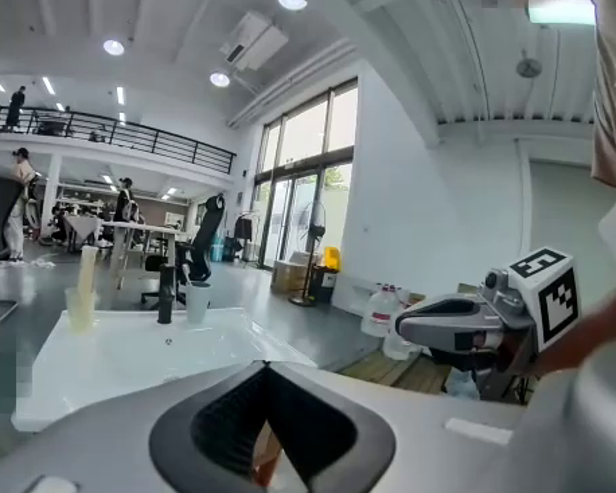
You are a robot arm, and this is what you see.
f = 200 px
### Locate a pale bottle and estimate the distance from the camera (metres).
84,289, 0.29 m

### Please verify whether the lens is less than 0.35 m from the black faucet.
no

